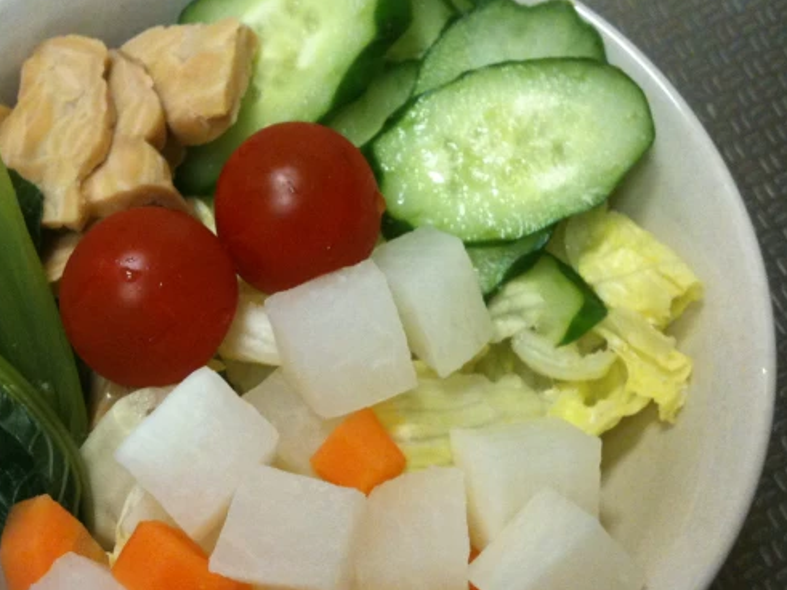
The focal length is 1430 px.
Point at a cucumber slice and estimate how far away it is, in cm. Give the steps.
Location: (513, 148)
Edge pixels: (382, 183), (648, 109)
Size in the image = sqrt((648 - 382)**2 + (183 - 109)**2) = 276 px
Real size ~ 4.4 cm
Distance = focal length * real size / size in the image = 1430 * 4.4 / 276 = 22.8 cm
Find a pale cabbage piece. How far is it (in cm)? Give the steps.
Location: (452, 411)
Edge pixels: (387, 428), (537, 391)
Size in the image = sqrt((537 - 387)**2 + (428 - 391)**2) = 154 px
Real size ~ 2.5 cm
Distance = focal length * real size / size in the image = 1430 * 2.5 / 154 = 23.2 cm
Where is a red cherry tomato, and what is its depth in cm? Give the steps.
Location: (148, 297)
Edge pixels: (100, 372), (194, 220)
Size in the image = sqrt((194 - 100)**2 + (372 - 220)**2) = 179 px
Real size ~ 2.7 cm
Distance = focal length * real size / size in the image = 1430 * 2.7 / 179 = 21.6 cm
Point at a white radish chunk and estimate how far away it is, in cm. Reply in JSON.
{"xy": [556, 573], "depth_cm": 20.0}
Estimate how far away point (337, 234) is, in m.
0.218
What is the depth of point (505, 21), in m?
0.234
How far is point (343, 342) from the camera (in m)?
0.213
